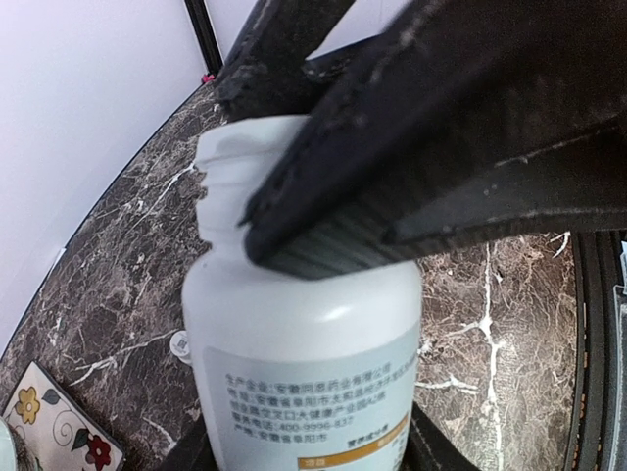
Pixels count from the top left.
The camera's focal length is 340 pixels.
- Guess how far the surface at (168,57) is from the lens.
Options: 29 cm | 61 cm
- 61 cm
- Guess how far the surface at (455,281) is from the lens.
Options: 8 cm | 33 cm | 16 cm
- 33 cm
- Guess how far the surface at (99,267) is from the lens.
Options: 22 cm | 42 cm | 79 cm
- 42 cm
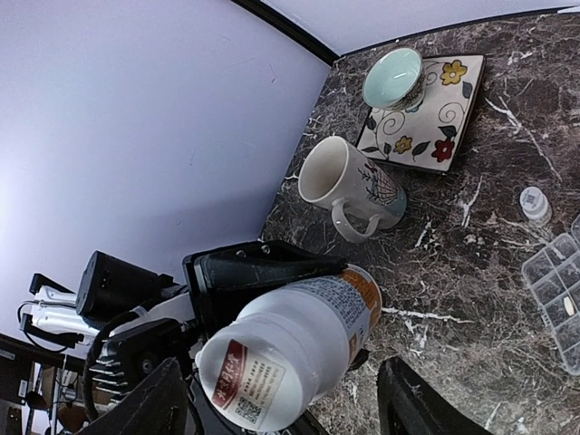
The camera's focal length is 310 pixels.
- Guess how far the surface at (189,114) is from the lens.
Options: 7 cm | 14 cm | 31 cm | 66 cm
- 66 cm
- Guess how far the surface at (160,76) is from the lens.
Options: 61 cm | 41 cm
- 61 cm
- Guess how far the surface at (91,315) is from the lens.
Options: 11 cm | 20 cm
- 20 cm
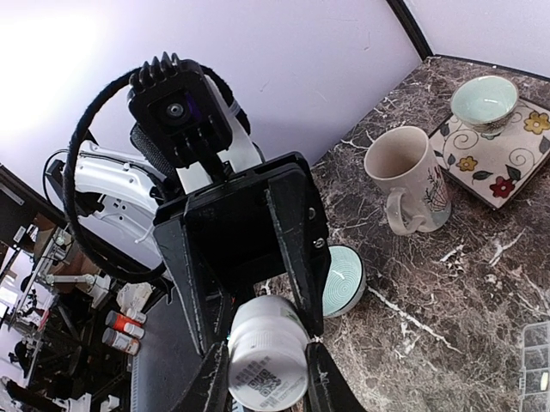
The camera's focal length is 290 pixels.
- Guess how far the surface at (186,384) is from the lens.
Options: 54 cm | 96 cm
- 54 cm
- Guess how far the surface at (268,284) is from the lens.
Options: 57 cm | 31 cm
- 57 cm
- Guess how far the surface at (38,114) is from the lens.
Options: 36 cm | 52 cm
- 52 cm
